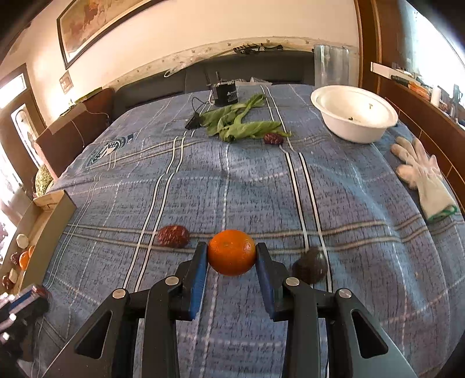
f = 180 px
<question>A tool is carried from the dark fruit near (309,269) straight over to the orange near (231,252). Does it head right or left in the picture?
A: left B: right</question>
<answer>A</answer>
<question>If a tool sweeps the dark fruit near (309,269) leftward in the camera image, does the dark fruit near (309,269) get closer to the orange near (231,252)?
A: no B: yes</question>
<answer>B</answer>
